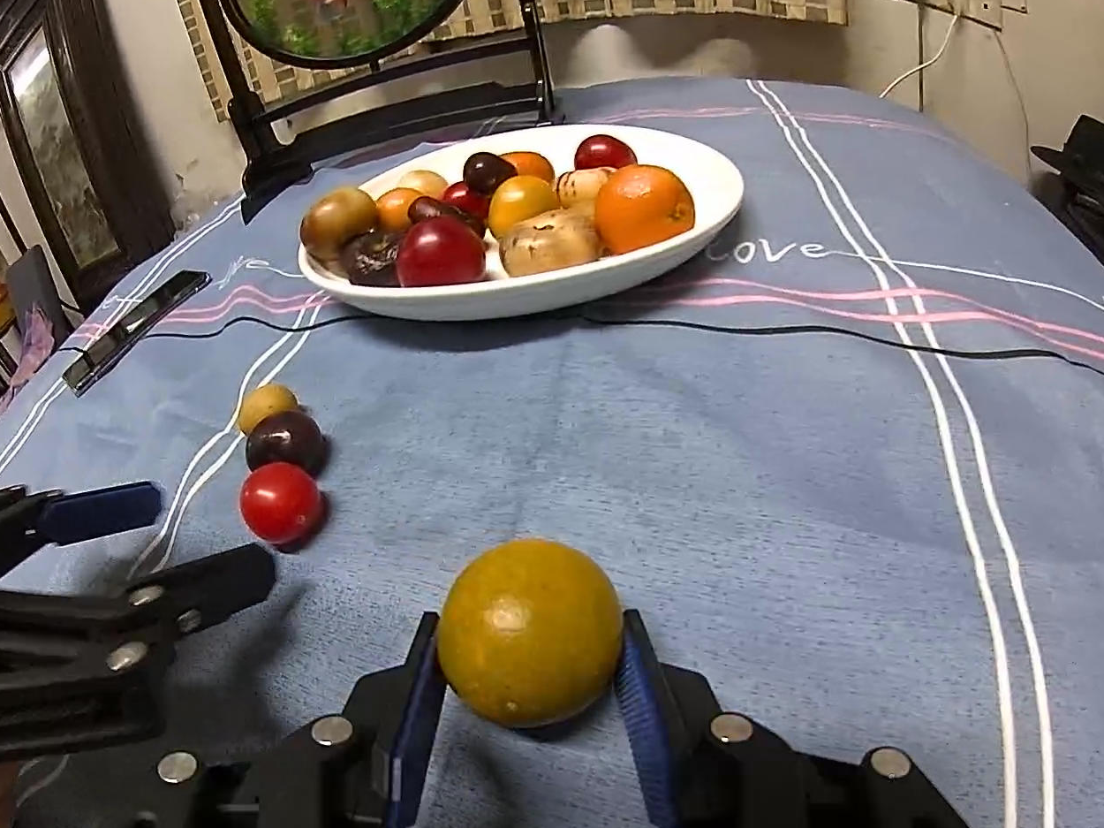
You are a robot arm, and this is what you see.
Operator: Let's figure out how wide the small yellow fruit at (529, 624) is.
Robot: 3.7 cm
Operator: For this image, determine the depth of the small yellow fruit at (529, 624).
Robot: 9.9 cm
